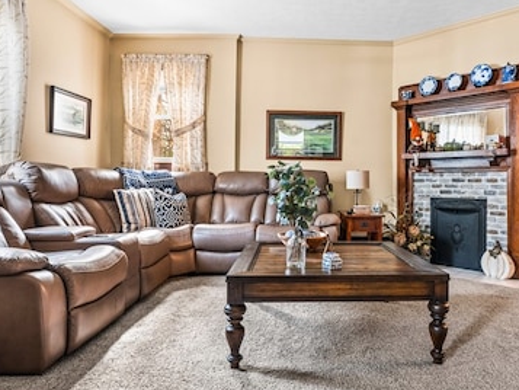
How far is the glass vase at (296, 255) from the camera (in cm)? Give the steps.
Edge pixels: (296, 232), (296, 273)
Real span ≈ 22.5 cm
Span in the image = 273 − 232 = 41 px
Focal length ≈ 420 px
Depth = focal length × real span / span in the image = 420 × 22.5 / 41 = 230.5 cm
